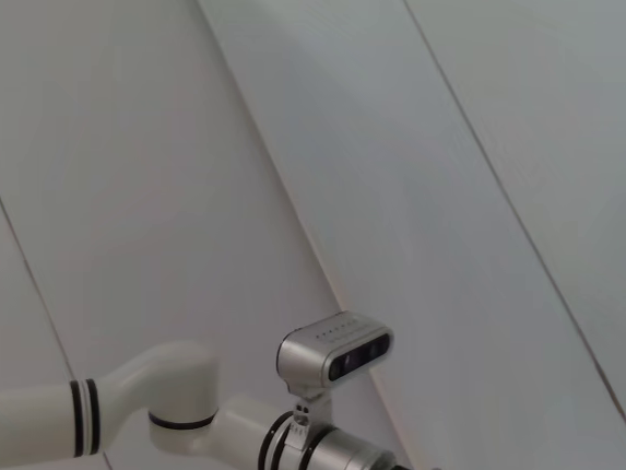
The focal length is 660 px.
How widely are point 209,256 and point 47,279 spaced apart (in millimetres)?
219

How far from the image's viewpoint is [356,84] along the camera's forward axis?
0.790 metres

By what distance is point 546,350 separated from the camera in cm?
70.9

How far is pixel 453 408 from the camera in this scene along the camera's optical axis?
81.0cm

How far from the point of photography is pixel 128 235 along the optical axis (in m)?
0.883

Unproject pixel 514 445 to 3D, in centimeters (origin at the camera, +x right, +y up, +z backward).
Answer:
(23.1, -24.2, -76.7)

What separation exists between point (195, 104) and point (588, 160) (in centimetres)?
50.8

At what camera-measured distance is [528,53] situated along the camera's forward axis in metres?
0.660

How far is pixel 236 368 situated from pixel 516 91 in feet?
1.625

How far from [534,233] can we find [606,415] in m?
0.195

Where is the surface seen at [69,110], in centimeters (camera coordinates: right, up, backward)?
(-32.8, 16.7, -89.6)

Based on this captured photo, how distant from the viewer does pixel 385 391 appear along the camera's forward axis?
33.92 inches

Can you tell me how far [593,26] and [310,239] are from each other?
16.72 inches

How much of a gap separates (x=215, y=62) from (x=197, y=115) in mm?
75

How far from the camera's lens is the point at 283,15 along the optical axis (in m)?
0.823

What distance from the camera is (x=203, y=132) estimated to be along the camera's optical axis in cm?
90.1

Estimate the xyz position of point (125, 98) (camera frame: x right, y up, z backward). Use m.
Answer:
(-0.255, 0.185, -0.903)

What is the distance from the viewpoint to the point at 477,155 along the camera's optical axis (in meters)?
0.722
